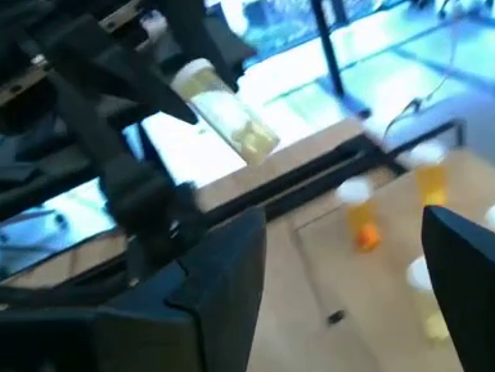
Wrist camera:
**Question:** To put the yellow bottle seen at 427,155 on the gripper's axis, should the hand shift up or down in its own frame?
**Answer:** down

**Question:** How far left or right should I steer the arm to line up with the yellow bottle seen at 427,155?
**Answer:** 8.5 centimeters to the right

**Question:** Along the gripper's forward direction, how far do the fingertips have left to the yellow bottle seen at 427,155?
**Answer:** ~22.8 centimeters

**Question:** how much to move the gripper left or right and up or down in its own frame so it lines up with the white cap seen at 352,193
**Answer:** 2.2 centimeters to the right, then 9.4 centimeters down

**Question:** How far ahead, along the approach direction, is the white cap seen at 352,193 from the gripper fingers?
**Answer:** ~20.5 centimeters

